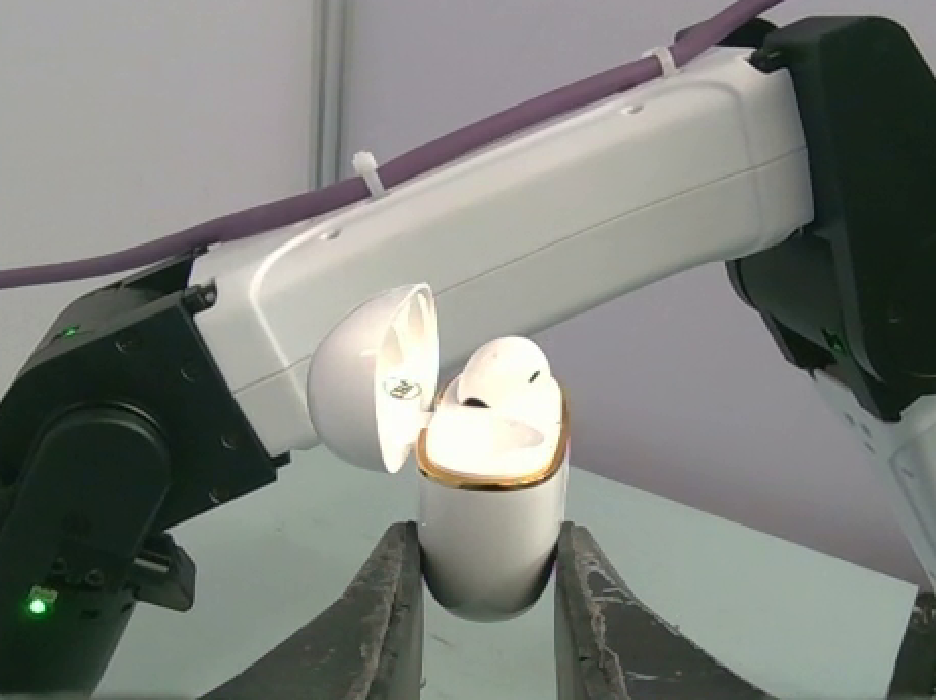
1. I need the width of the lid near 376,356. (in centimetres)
2
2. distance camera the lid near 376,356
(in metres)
0.12
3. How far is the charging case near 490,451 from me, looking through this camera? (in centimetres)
12
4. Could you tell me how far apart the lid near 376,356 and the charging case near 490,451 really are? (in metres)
0.02
